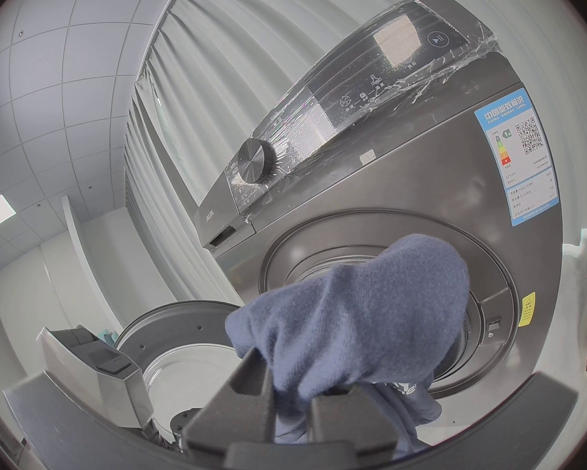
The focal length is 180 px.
is the spot at pixel (322, 106) closer than 80 millimeters to the camera
Reply YES or NO. -> NO
how far away is the spot at pixel (341, 148) from the camera in this shot
Answer in mm. -> ~162 millimeters
depth check: the spot at pixel (233, 262) beyond the spot at pixel (293, 272)? Reply YES or NO. -> YES
the spot at pixel (315, 238) or the spot at pixel (343, 81) nearer to camera -> the spot at pixel (343, 81)
